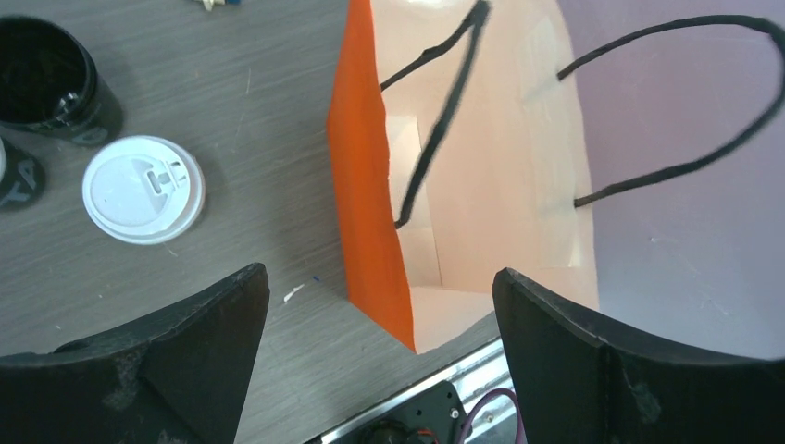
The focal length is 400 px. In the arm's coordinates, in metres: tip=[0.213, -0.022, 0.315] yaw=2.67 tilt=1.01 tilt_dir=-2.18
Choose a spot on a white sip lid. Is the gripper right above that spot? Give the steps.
White sip lid: pixel (143, 184)
Going straight down, the gripper lands at: (325, 275)
Error right in the picture ≈ -0.154 m
Error up in the picture ≈ 0.073 m
Picture right, in the arm's axes = (cos(yaw), sin(yaw)) = (cos(2.67), sin(2.67)) = (-0.891, 0.454)
Picture up, in the arm's axes = (-sin(yaw), cos(yaw)) = (-0.454, -0.891)
Move = error right × picture right + error up × picture up = -0.154 × (-0.891, 0.454) + 0.073 × (-0.454, -0.891) = (0.104, -0.135) m
Goal = tip + move = (0.213, -0.022) + (0.104, -0.135) = (0.317, -0.157) m
Length of the move = √(0.104² + (-0.135)²) = 0.170 m
Lined up (within 0.02 m)? 0.170 ≥ 0.02, so no
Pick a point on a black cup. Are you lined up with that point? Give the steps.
Black cup: pixel (58, 101)
Going straight down, the gripper lands at: (325, 275)
Error right in the picture ≈ -0.257 m
Error up in the picture ≈ 0.164 m
Picture right, in the arm's axes = (cos(yaw), sin(yaw)) = (cos(2.67), sin(2.67)) = (-0.891, 0.454)
Picture up, in the arm's axes = (-sin(yaw), cos(yaw)) = (-0.454, -0.891)
Move = error right × picture right + error up × picture up = -0.257 × (-0.891, 0.454) + 0.164 × (-0.454, -0.891) = (0.155, -0.263) m
Goal = tip + move = (0.213, -0.022) + (0.155, -0.263) = (0.368, -0.285) m
Length of the move = √(0.155² + (-0.263)²) = 0.305 m
Lined up (within 0.02 m)? 0.305 ≥ 0.02, so no
